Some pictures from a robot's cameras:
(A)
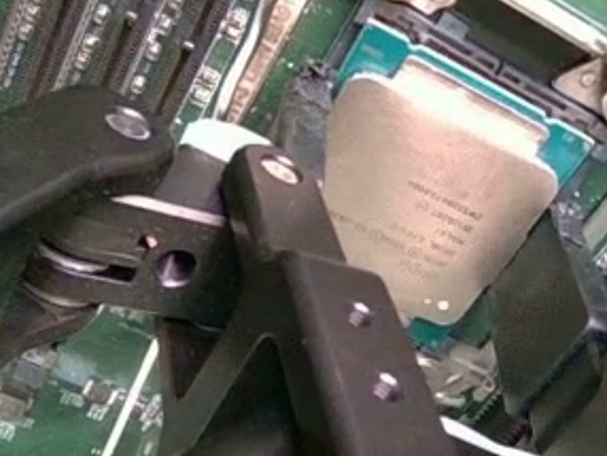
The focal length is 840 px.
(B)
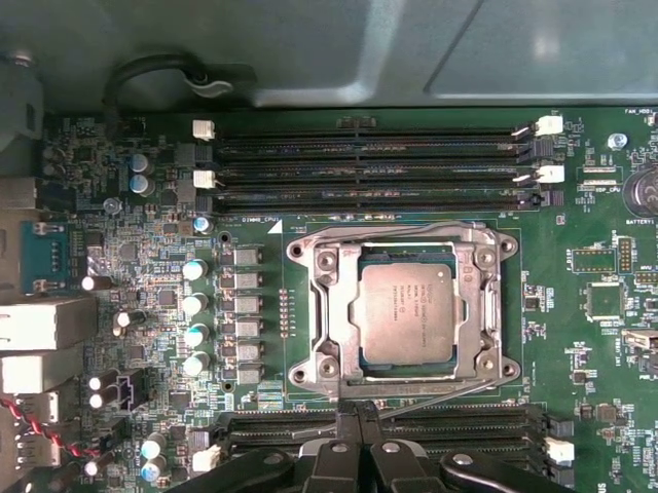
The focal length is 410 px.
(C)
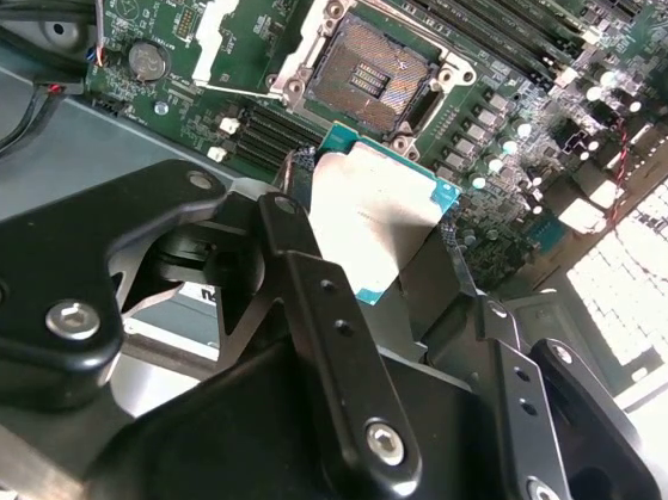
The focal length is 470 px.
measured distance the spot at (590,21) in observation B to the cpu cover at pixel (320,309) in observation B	13.6 cm.
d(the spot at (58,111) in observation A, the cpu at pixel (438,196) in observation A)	6.9 cm.
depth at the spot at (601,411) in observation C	9.9 cm.
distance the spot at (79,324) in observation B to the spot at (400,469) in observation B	14.1 cm.
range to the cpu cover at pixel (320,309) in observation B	17.6 cm.
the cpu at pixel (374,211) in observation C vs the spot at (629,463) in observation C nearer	The spot at (629,463) in observation C.
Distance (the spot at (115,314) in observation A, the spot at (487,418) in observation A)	8.4 cm.
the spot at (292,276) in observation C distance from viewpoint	8.7 cm.
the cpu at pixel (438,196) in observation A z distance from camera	14.7 cm.
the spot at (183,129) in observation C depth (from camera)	28.6 cm.
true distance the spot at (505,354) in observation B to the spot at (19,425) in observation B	20.7 cm.
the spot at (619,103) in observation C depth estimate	26.8 cm.
